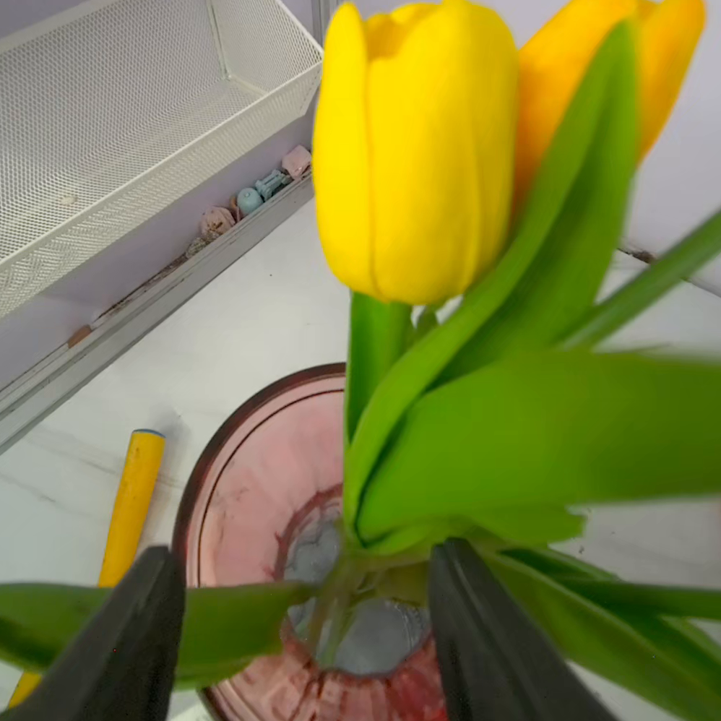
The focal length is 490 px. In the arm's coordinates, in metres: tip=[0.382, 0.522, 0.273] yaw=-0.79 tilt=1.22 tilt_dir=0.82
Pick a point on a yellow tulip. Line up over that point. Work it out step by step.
Yellow tulip: pixel (418, 90)
Where the gripper would land: (351, 702)
Gap right in the picture ~ 0.022 m
Gap up in the picture ~ 0.033 m
Picture right, in the arm's axes = (cos(yaw), sin(yaw)) = (cos(-0.79), sin(-0.79)) = (0.704, -0.710)
Picture up, in the arm's axes = (-sin(yaw), cos(yaw)) = (0.710, 0.704)
Move = gap right * picture right + gap up * picture up = 0.022 * (0.704, -0.710) + 0.033 * (0.710, 0.704) = (0.039, 0.008) m
Target = tip + move = (0.382, 0.522) + (0.039, 0.008) = (0.421, 0.530) m
Distance to move = sqrt(0.039**2 + 0.008**2) = 0.040 m
Lined up to begin with (within 0.02 m)? 0.040 >= 0.02, so no
